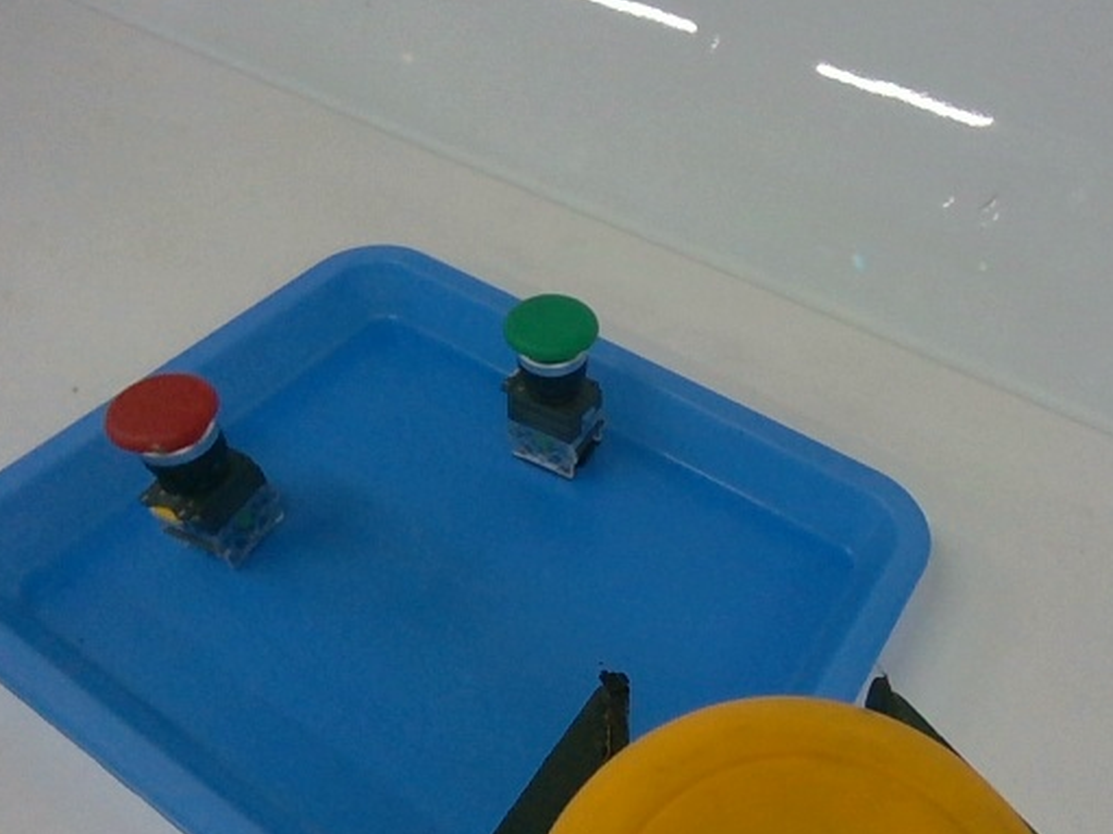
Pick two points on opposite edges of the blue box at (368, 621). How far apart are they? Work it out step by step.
True size ≈ 27.0 cm
Opposite edges: (123, 782), (716, 396)
Apparent size = √((716 − 123)² + (782 − 396)²) = 708 px
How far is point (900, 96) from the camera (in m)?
0.444
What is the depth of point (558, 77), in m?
0.528
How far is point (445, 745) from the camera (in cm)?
31.7
